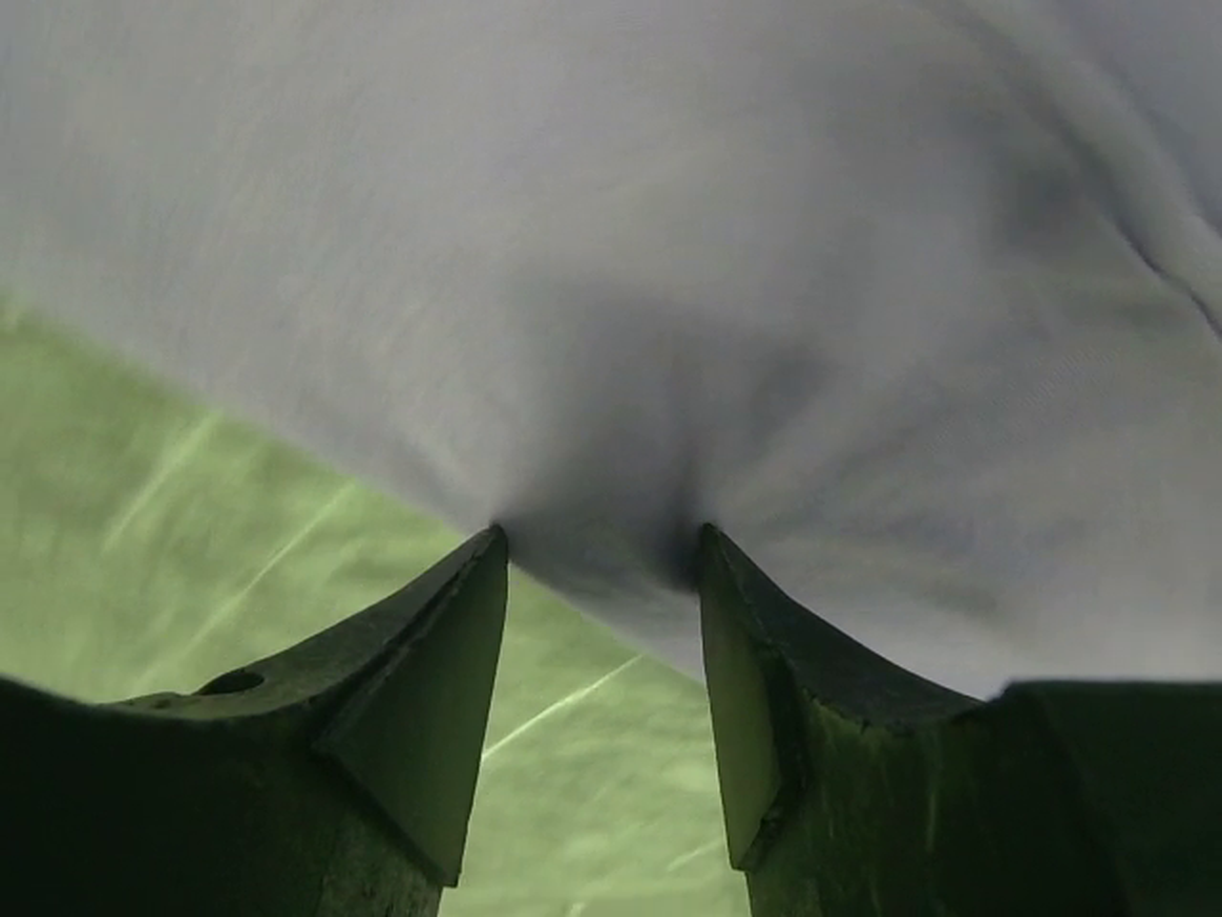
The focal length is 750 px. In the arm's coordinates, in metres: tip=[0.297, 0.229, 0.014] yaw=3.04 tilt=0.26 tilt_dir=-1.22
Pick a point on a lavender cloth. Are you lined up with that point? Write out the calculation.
Lavender cloth: at (846, 281)
Spot straight below the gripper: (601, 537)
Error right in the picture: about 0.039 m
Error up in the picture: about 0.057 m
Picture right, in the arm's axes = (cos(yaw), sin(yaw)) = (cos(3.04), sin(3.04)) = (-0.995, 0.101)
Picture up, in the arm's axes = (-sin(yaw), cos(yaw)) = (-0.101, -0.995)
Move = error right * picture right + error up * picture up = 0.039 * (-0.995, 0.101) + 0.057 * (-0.101, -0.995) = (-0.045, -0.053) m
New position = tip + move = (0.297, 0.229) + (-0.045, -0.053) = (0.252, 0.176) m
Length of the move = sqrt((-0.045)^2 + (-0.053)^2) = 0.070 m
Lined up (within 0.02 m)? 0.070 >= 0.02, so no
